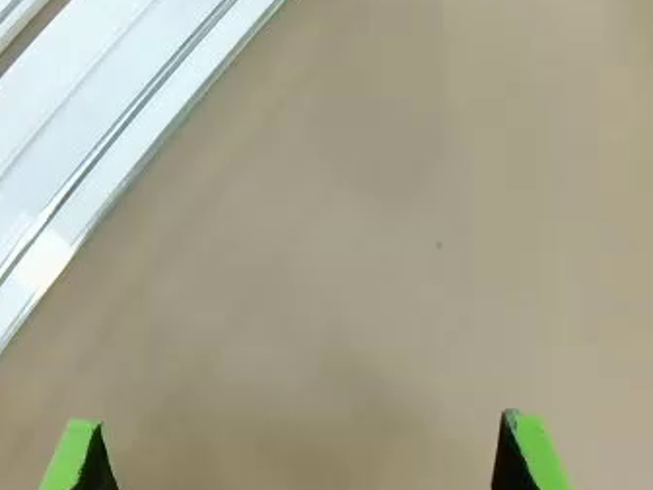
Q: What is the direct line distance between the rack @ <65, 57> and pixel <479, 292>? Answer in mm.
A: My estimate is 182 millimetres.
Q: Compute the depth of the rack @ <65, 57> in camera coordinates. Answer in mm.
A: Depth: 249 millimetres.
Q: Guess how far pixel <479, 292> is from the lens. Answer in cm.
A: Its depth is about 27.0 centimetres.
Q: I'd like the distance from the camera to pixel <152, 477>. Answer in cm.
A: Around 23.8 centimetres.
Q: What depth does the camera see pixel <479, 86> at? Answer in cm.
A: About 28.3 centimetres.
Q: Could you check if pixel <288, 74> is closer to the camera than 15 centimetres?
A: No
